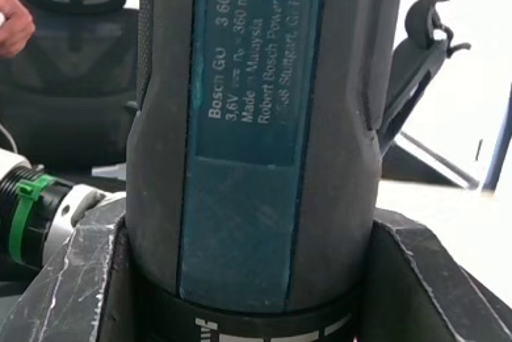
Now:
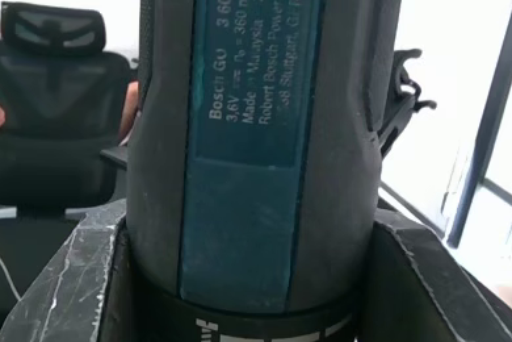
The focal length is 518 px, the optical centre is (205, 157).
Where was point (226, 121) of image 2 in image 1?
moved
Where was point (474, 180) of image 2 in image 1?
[511, 125]
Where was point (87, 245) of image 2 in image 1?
on the gripper
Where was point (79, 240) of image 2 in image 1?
on the gripper
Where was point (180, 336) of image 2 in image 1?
on the gripper
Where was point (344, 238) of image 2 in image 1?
on the gripper
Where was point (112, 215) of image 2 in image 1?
on the gripper
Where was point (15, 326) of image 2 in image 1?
on the gripper
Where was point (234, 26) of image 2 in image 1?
moved
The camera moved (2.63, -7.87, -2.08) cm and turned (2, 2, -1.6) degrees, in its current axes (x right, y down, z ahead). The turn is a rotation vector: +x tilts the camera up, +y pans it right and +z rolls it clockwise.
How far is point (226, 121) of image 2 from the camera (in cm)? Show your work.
Match in image 1: it moved, so can't triangulate
Estimated depth ≈ 6.3 cm
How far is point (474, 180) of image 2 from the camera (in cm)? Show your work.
Match in image 1: (511, 125)
Lens distortion: small
With the camera's turn undone = (511, 125) rotated by (-2, -2, 1.6) degrees = (487, 152)
Disparity in y = 152 - 180 = -28 px
Pixels from centre = 152 - 157 = -5 px
Depth = (focal length * move down - pixels from centre * move ahead) / disparity = (518 * (-7.87) - (-5) * (-2.08)) / (-28) = (-4076.66 - 10.4) / (-28) = -4087.06 / (-28) = 146.0 cm
